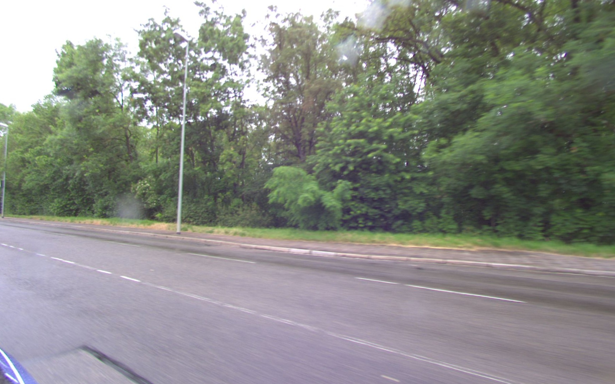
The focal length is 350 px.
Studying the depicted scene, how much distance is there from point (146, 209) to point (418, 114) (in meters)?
21.4

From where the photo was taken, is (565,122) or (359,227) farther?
(359,227)

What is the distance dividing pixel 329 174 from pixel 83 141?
19.2 metres

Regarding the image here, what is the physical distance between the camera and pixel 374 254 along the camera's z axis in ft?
38.4

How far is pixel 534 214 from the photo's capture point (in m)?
14.4

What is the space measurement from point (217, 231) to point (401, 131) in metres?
10.6

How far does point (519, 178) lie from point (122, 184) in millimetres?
28140

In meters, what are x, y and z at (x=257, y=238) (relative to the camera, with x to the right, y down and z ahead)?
(-2.29, 2.10, 16.22)

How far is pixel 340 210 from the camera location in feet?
51.1

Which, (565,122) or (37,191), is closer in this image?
(565,122)

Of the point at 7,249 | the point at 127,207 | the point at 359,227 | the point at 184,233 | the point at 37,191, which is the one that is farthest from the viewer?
the point at 37,191

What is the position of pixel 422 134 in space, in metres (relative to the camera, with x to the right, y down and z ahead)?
(5.13, -2.52, 16.06)

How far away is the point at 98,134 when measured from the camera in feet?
98.8

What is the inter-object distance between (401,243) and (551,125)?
25.1 feet

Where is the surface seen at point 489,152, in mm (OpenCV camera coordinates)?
(6763, -1411, 13454)

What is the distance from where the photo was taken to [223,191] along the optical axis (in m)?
23.1

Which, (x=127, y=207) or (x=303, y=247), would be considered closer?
(x=303, y=247)

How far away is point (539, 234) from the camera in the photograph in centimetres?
1373

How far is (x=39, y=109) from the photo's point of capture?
41.1 m

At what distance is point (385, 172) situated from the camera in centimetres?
1699

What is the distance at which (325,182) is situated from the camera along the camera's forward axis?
859 inches

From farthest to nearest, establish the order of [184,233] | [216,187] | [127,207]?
1. [127,207]
2. [216,187]
3. [184,233]

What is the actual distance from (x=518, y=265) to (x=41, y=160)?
39802mm
